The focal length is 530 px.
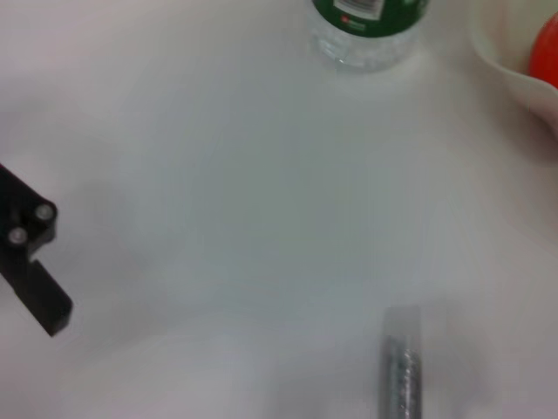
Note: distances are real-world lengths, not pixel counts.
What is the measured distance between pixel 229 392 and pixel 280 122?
0.130m

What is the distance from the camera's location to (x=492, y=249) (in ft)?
0.810

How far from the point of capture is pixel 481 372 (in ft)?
0.740

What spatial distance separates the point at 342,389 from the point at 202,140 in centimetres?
13.3

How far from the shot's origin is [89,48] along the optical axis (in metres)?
0.278

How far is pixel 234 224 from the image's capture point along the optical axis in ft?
0.805

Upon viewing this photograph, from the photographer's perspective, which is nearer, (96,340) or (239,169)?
(96,340)

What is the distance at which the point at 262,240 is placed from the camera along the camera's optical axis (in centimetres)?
24.3

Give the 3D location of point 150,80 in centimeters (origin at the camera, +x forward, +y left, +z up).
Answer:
(27.3, 6.9, 6.7)

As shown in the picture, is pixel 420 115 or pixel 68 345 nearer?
pixel 68 345

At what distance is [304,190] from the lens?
253 millimetres

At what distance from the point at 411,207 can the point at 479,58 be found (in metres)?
0.098

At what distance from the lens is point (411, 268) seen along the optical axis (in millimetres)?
241

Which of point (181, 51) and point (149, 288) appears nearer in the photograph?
point (149, 288)

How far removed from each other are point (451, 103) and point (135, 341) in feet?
0.634

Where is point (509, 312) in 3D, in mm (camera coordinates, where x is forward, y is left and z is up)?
(236, -99, -45)

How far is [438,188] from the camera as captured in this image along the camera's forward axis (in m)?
0.257

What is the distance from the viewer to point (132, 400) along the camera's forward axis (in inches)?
8.47

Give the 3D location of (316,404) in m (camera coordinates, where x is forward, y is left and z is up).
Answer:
(0.217, -0.013, -0.079)

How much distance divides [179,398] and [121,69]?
0.165 metres

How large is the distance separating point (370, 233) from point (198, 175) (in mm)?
86
